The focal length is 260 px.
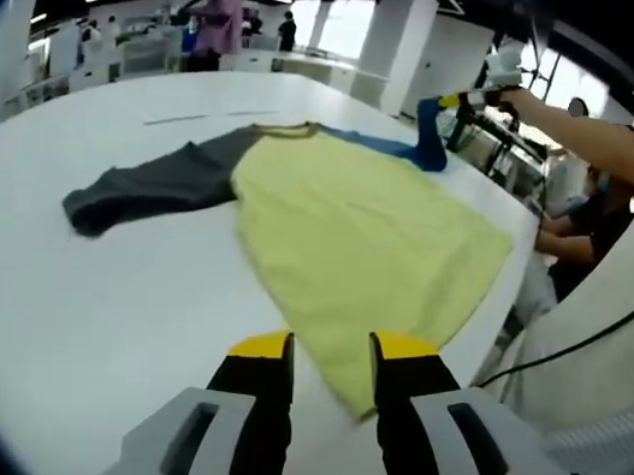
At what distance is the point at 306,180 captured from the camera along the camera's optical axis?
31.9cm

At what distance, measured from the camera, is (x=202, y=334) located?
15.4 centimetres

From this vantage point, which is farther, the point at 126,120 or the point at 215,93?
the point at 215,93

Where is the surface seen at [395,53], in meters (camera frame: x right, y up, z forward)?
(1.225, 2.966, 3.204)

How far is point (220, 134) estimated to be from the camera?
0.38 m

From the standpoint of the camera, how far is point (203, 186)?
0.27 meters

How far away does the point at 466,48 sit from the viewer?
10.073 ft

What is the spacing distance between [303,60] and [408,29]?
2200mm

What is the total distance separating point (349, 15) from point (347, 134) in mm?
5643

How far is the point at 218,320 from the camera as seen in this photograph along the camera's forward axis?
6.56 inches

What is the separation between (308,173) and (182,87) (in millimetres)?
589

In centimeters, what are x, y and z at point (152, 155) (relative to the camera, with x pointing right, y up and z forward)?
(-23.3, 11.1, 29.1)

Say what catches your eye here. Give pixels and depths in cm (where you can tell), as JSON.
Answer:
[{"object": "white tabletop", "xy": [93, 314]}, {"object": "grey sleeve", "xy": [148, 189], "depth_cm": 23.4}, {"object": "shirt", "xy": [356, 232], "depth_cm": 26.9}]

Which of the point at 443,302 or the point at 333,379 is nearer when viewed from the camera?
the point at 333,379

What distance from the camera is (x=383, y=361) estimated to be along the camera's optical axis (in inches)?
3.35

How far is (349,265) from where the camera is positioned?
0.23m

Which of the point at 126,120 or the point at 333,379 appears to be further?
the point at 126,120

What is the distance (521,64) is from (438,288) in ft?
1.41
